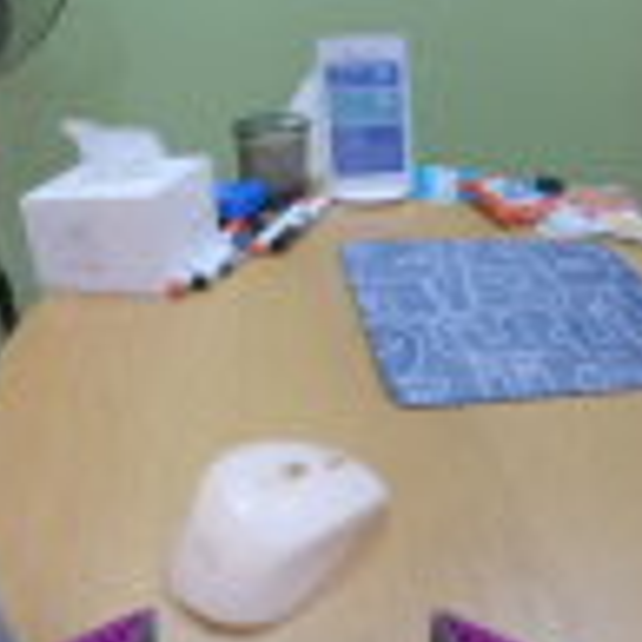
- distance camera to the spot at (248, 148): 62.3 cm
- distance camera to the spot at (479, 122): 143.0 cm
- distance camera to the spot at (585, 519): 27.1 cm
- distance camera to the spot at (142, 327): 44.5 cm
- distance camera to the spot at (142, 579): 24.5 cm
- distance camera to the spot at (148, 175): 47.9 cm
